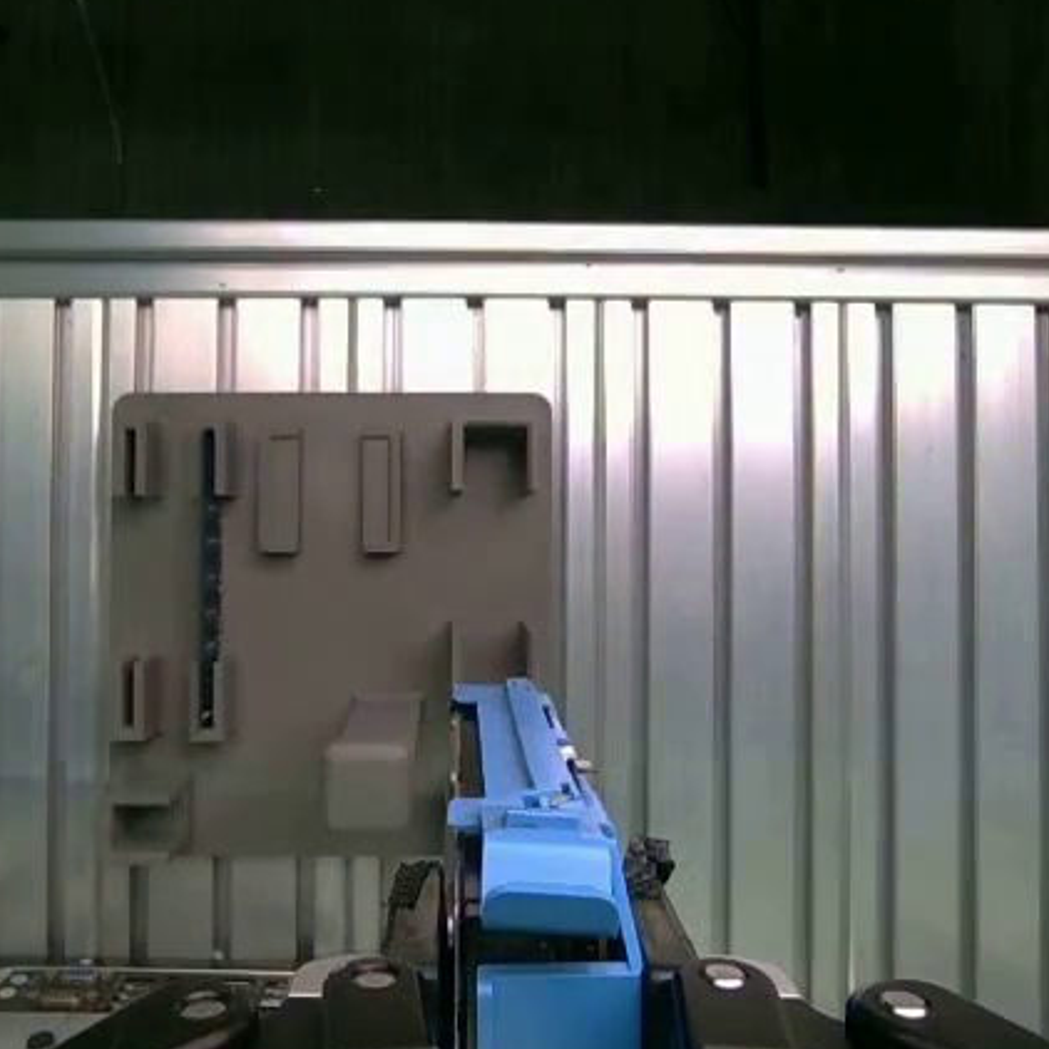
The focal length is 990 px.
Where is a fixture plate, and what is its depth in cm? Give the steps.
Pixel: (334, 605)
Edges: (110, 627), (563, 627)
Size in the image = 563 - 110 = 453 px
True size ≈ 21.3 cm
Distance = focal length · true size / size in the image = 990 · 21.3 / 453 = 46.5 cm
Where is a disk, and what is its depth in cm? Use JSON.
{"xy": [530, 843], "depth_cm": 13.4}
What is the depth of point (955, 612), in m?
0.473
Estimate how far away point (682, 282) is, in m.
0.475
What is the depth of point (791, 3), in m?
1.303
